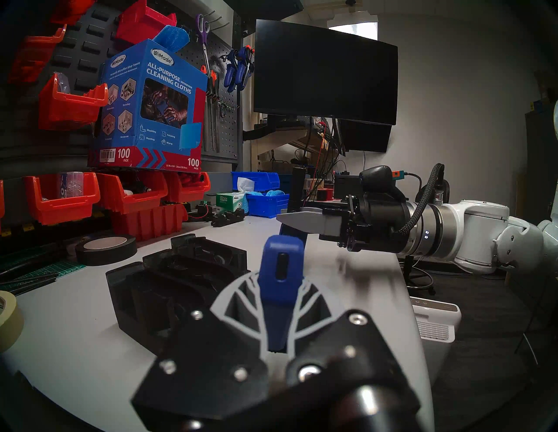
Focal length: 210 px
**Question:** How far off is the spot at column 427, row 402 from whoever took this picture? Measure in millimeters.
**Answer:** 107 mm

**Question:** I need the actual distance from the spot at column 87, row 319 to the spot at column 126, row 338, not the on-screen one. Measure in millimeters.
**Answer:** 63 mm

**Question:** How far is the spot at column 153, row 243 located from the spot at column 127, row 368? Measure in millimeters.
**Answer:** 348 mm

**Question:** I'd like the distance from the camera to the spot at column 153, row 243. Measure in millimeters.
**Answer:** 440 mm

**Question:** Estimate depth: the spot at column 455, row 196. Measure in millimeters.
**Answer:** 2109 mm

